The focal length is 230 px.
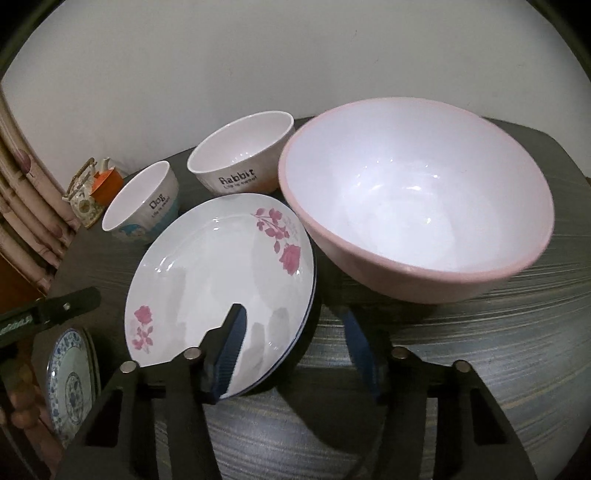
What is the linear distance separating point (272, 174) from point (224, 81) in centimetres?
23.9

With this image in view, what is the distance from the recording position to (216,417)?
117 mm

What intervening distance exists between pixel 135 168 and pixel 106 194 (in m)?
0.144

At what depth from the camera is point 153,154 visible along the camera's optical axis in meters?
0.419

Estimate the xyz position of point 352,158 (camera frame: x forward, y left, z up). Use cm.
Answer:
(16.2, -4.3, 7.0)

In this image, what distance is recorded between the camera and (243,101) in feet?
1.030

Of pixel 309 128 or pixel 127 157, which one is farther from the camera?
pixel 127 157

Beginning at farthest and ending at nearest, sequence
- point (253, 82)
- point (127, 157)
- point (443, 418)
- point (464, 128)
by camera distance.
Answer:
point (127, 157) → point (253, 82) → point (464, 128) → point (443, 418)

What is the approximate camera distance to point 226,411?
0.120 meters

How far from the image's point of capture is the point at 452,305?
0.411 feet

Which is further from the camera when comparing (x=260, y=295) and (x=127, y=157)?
(x=127, y=157)

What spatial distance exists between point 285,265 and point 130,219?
176mm

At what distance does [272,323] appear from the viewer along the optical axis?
5.71 inches

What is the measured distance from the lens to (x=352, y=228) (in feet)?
0.517

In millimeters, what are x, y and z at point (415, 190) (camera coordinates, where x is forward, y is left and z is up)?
(161, -95, 47)

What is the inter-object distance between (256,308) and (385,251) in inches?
3.92

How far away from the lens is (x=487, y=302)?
0.116 meters

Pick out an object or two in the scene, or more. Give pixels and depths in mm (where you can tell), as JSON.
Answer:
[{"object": "Dog bowl", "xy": [144, 209], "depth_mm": 197}, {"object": "flowered plate", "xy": [221, 273], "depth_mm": 186}, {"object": "pink bowl", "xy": [417, 206], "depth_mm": 158}, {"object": "blue-patterned plate", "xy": [70, 384]}, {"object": "Rabbit bowl", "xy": [241, 158]}]
